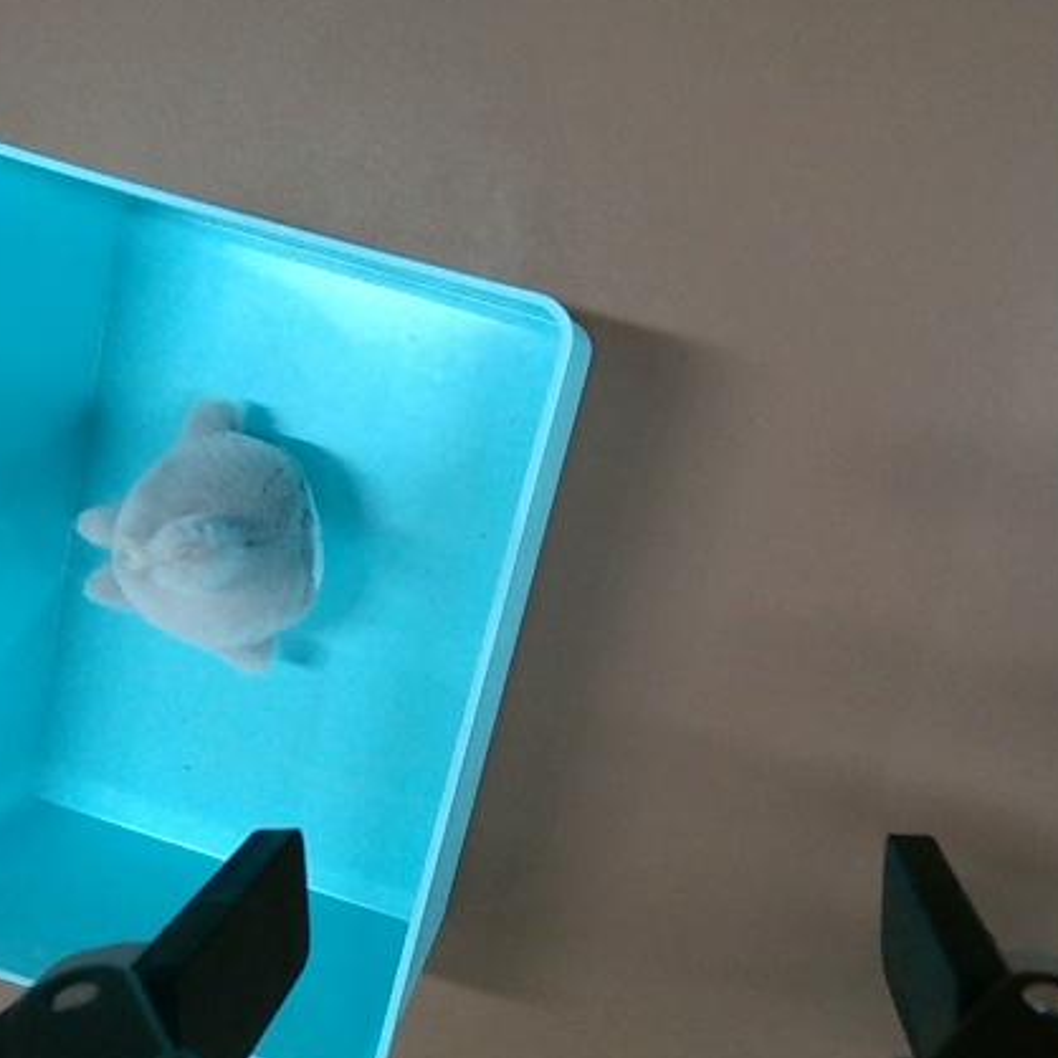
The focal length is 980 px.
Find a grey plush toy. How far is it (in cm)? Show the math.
Position in the image: (211, 540)
Opposite edges: (148, 618), (292, 459)
Apparent span = sqrt((292 - 148)**2 + (618 - 459)**2) = 215 px
Physical span ~ 8.6 cm
Distance = focal length * physical span / apparent span = 980 * 8.6 / 215 = 39.2 cm
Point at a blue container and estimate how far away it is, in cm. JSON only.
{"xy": [54, 763], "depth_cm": 48.4}
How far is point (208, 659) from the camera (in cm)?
46.6
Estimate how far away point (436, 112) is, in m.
0.411
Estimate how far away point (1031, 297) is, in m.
0.400
